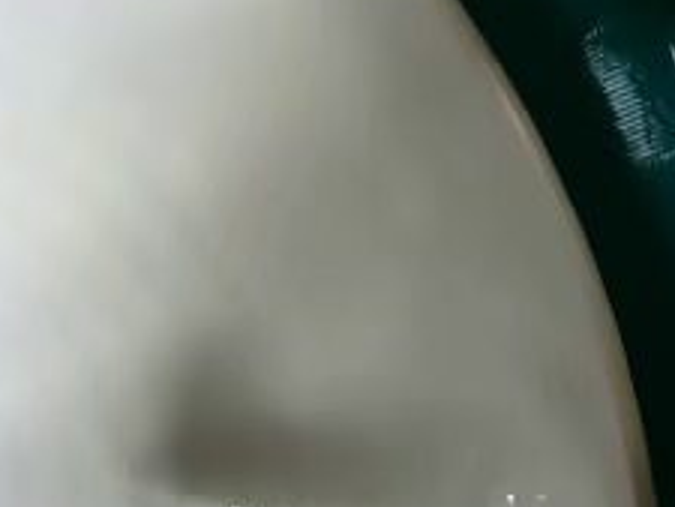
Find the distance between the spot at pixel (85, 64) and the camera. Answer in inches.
4.5 inches.
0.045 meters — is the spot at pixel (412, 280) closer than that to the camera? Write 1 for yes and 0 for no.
0
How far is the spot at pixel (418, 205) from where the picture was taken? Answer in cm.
10.0 centimeters.
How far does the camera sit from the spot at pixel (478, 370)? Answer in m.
0.101 meters.
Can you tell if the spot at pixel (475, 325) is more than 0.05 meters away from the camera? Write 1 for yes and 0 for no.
1
